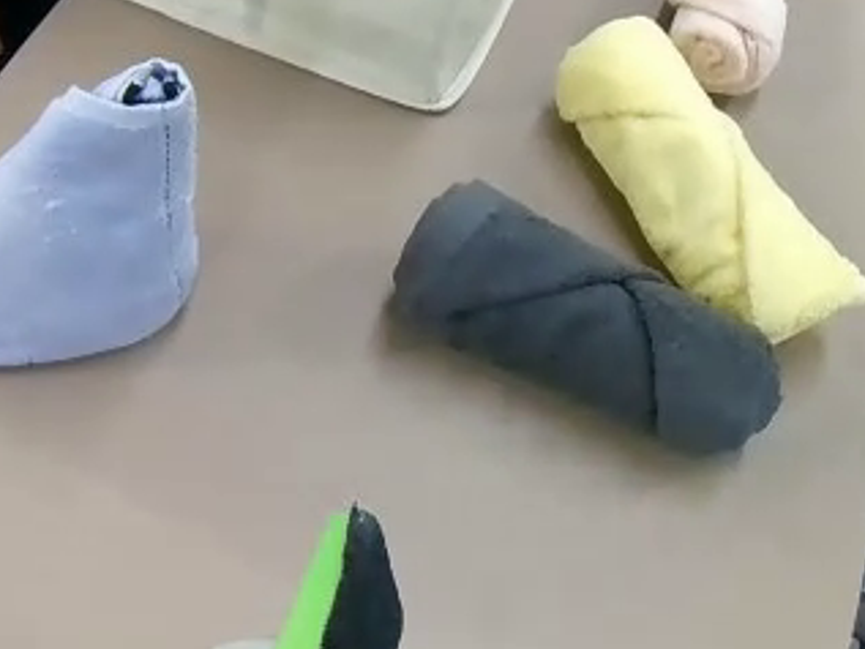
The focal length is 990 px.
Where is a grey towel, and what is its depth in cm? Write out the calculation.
Pixel: (508, 287)
Edges: (411, 234), (768, 422)
Size in the image = √((768 − 411)² + (422 − 234)²) = 403 px
Real size ≈ 20.7 cm
Depth = focal length × real size / size in the image = 990 × 20.7 / 403 = 50.9 cm
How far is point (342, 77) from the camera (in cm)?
60.4
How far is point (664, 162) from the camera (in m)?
0.56
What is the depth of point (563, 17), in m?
0.69
